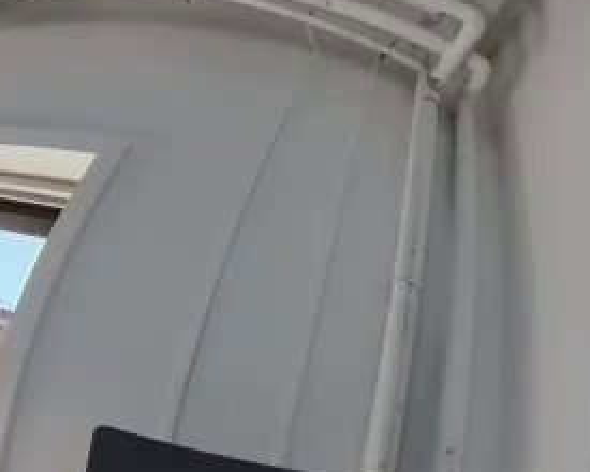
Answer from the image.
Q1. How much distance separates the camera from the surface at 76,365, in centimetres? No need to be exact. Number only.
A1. 77

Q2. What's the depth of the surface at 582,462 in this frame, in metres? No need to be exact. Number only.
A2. 0.46

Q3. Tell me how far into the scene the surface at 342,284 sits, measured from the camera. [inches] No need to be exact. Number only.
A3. 38

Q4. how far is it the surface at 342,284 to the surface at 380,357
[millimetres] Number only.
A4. 265

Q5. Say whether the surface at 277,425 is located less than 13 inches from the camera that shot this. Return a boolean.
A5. false

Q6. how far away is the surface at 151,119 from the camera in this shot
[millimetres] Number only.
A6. 1242

